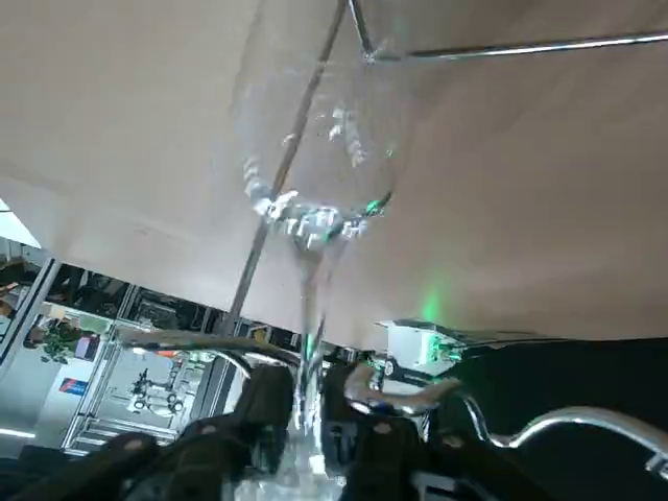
[INFO] pixel 68,236 ↔ pixel 15,232 distance (centimeters): 26
[INFO] pixel 203,112 depth (centimeters): 42
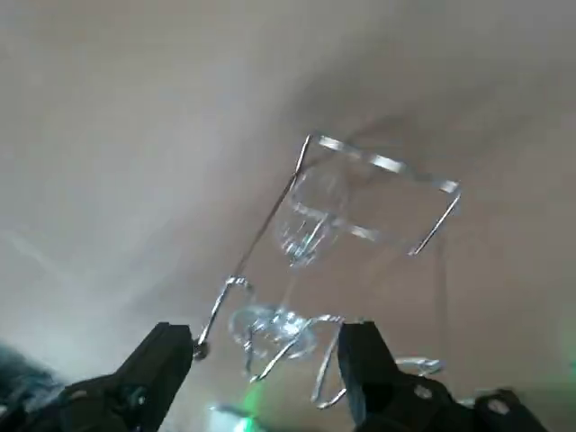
[INFO] pixel 369,217 ↔ the goblet located at 301,232 distance (centimeters): 11
[INFO] the goblet located at 301,232 depth (centimeters): 53
